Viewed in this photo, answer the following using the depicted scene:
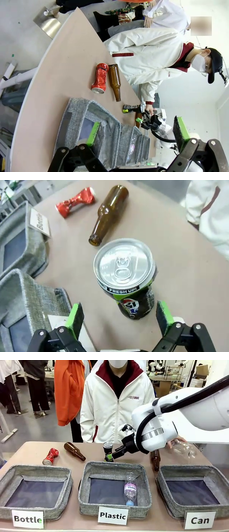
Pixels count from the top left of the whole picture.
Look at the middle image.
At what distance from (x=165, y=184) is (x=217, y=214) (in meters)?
2.147

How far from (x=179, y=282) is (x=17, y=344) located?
37.0cm

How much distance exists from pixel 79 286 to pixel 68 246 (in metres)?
0.119

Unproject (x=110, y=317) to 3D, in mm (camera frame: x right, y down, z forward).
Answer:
(-7, 87, 224)

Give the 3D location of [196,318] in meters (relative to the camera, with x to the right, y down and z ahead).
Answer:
(0.136, 0.086, 0.187)

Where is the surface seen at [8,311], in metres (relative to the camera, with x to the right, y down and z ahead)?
(-0.255, 0.106, 0.245)

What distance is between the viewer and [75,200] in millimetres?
366

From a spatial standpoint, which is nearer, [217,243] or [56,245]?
[217,243]

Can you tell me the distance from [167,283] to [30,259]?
29.1cm

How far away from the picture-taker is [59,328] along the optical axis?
9.2cm

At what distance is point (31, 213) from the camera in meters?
0.343

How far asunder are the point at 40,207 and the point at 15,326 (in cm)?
47.6

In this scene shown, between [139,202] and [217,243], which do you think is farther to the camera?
[139,202]

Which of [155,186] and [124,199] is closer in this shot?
[124,199]

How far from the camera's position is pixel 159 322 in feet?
0.404

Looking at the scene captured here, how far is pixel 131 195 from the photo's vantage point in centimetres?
38.0

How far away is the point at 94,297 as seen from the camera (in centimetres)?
24.8

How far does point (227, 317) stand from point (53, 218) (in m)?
0.538

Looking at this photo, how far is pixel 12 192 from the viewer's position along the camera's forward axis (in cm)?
128.1

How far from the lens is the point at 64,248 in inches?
12.90

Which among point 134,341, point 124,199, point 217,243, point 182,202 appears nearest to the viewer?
point 134,341

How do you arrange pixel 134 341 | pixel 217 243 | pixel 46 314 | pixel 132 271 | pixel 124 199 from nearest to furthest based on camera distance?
1. pixel 132 271
2. pixel 46 314
3. pixel 134 341
4. pixel 217 243
5. pixel 124 199

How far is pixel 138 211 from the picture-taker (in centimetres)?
33.7
